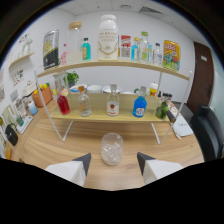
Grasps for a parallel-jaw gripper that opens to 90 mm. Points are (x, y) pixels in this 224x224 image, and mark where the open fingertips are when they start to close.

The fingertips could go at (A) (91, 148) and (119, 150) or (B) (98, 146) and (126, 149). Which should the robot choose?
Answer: B

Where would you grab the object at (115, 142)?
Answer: [[98, 145], [126, 146]]

